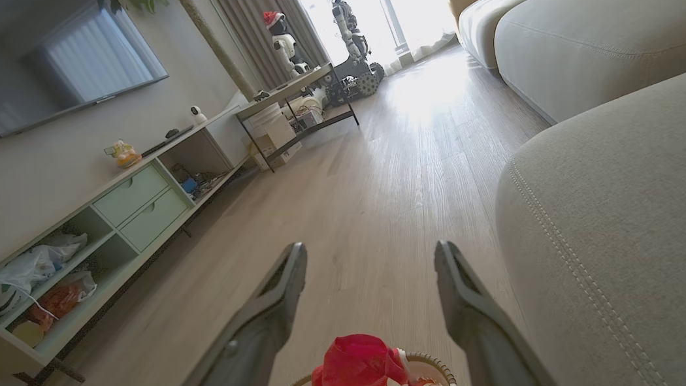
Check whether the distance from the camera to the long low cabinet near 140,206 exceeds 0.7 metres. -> yep
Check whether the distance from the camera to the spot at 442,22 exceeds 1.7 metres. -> yep
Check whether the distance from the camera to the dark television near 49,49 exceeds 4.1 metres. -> nope
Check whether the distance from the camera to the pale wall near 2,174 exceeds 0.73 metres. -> yep
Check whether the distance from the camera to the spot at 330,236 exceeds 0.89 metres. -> yep
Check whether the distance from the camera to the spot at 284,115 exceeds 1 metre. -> yep
